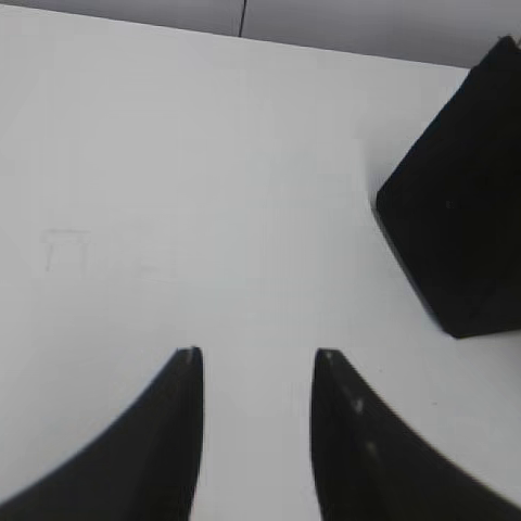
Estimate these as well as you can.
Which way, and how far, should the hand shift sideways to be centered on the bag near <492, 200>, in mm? 149 millimetres right
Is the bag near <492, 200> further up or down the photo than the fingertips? up
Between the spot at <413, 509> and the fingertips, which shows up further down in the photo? the spot at <413, 509>
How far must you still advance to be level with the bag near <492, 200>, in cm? about 22.8 centimetres
